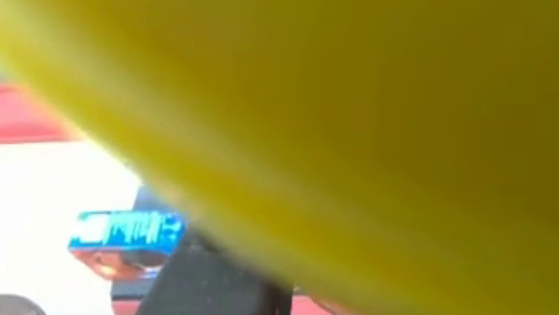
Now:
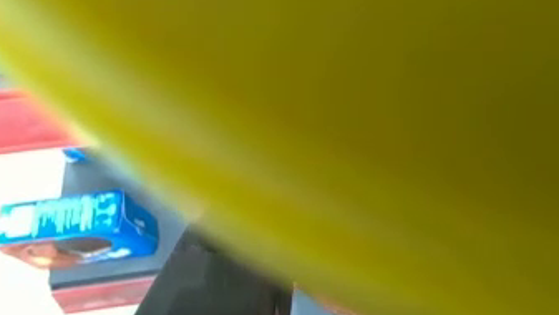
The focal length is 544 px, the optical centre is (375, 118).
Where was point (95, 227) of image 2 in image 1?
[159, 241]
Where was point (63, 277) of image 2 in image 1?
[124, 290]
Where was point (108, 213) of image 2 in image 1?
[173, 228]
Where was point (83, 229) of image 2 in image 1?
[149, 242]
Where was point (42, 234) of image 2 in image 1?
[111, 242]
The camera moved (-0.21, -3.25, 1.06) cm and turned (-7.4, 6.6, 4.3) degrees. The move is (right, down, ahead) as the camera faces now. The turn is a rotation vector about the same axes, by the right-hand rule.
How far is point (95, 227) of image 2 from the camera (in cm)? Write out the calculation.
In image 1: (159, 241)
Lens distortion: small
With the camera's turn undone = (159, 241) rotated by (7.4, -6.6, -4.3) degrees = (96, 192)
Shift in y = 192 - 227 = -35 px
Pixels from centre = 192 - 118 = 74 px
Depth = (focal length * move down - pixels from centre * move ahead) / shift = (544 * (-3.25) - 74 * 1.06) / (-35) = (-1768 - 78.44) / (-35) = -1846.44 / (-35) = 52.8 cm
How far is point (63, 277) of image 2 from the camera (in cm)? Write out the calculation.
In image 1: (124, 290)
Lens distortion: small
With the camera's turn undone = (124, 290) rotated by (7.4, -6.6, -4.3) degrees = (66, 244)
Shift in y = 244 - 277 = -33 px
Pixels from centre = 244 - 118 = 126 px
Depth = (focal length * move down - pixels from centre * move ahead) / shift = (544 * (-3.25) - 126 * 1.06) / (-33) = (-1768 - 133.56) / (-33) = -1901.56 / (-33) = 57.6 cm
